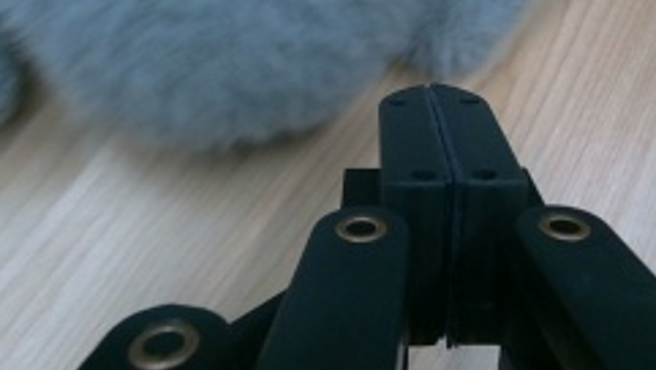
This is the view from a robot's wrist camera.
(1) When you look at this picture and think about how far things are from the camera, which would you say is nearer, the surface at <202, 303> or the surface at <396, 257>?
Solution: the surface at <396, 257>
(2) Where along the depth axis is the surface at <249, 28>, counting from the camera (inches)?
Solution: 4.6 in
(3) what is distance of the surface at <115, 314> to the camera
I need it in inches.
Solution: 4.7 in
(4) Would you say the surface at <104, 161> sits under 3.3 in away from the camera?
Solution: no
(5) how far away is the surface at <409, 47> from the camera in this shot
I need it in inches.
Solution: 5.2 in
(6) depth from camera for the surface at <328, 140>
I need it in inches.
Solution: 5.2 in
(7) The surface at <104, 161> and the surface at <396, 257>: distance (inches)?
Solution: 3.2 in
